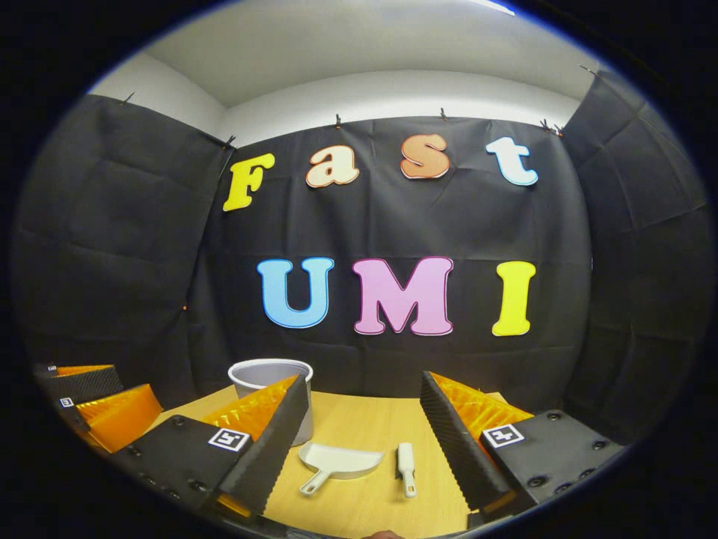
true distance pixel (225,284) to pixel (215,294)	8.5 centimetres
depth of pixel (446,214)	79.0 centimetres
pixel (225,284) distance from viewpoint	94.7 centimetres
